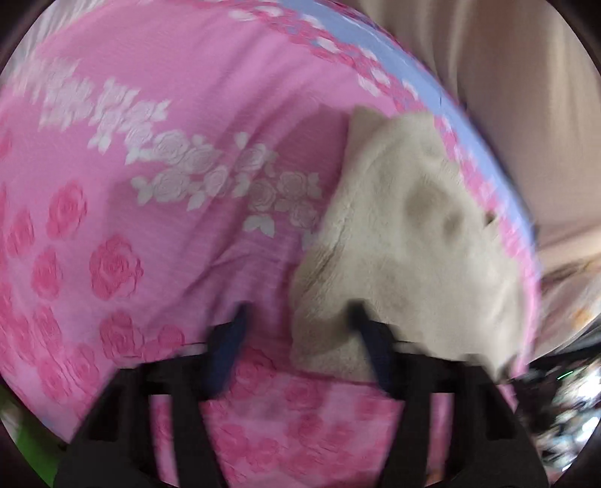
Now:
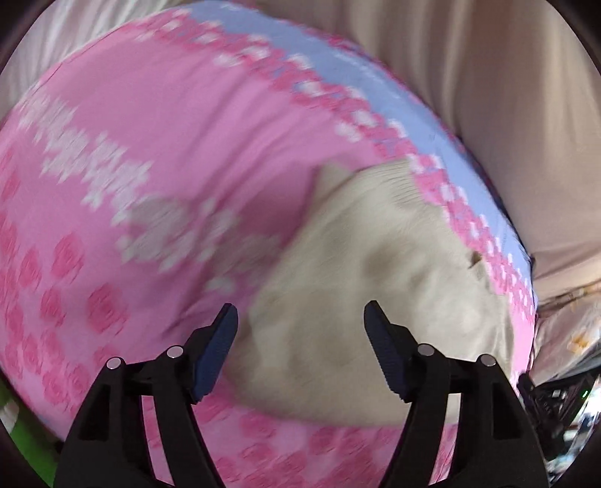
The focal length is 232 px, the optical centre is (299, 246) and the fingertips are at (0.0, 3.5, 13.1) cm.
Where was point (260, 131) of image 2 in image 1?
[285, 76]
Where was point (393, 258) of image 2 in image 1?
[430, 202]
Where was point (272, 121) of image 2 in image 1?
[295, 68]
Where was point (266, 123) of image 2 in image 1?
[290, 69]
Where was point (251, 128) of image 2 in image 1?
[275, 72]
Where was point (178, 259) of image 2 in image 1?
[208, 197]
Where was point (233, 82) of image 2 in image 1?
[250, 33]
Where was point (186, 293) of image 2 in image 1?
[219, 236]
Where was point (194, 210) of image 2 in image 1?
[223, 145]
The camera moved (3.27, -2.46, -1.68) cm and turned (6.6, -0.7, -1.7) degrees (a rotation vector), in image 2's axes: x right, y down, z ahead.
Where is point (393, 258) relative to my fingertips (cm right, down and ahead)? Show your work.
Match in image 1: (430, 202)
Lens distortion: too large to triangulate
Estimated depth ≈ 20.8 cm
Right of the camera ≈ 9.0 cm
Down from the camera ≈ 1.2 cm
From the fingertips = (right, down, depth) - fingertips = (9.0, 1.2, 20.8) - (0.0, 3.5, 13.1) = (9.0, -2.3, 7.7) cm
Between the fingers? no
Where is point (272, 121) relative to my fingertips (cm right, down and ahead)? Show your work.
Match in image 1: (295, 68)
Lens distortion: too large to triangulate
Estimated depth ≈ 22.5 cm
Right of the camera ≈ -3.0 cm
Down from the camera ≈ -13.6 cm
From the fingertips = (right, down, depth) - fingertips = (-3.0, -13.6, 22.5) - (0.0, 3.5, 13.1) = (-3.0, -17.1, 9.4) cm
Between the fingers? no
